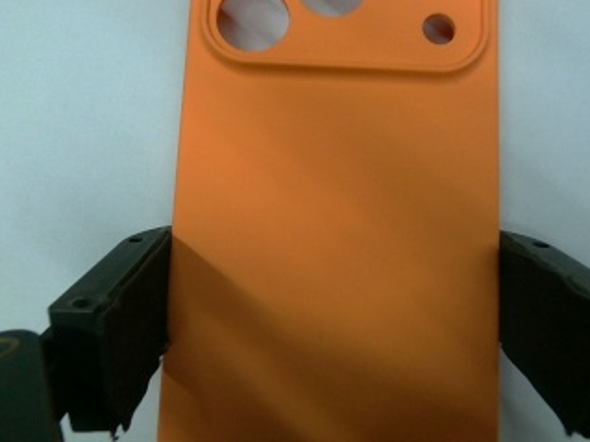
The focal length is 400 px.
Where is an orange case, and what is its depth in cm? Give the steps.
Position in the image: (331, 307)
Opposite edges: (174, 220), (498, 220)
Apparent size = 498 - 174 = 324 px
Real size ≈ 6.6 cm
Depth = focal length × real size / apparent size = 400 × 6.6 / 324 = 8.1 cm
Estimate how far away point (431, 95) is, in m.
0.082
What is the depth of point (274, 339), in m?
0.079
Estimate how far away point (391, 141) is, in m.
0.082
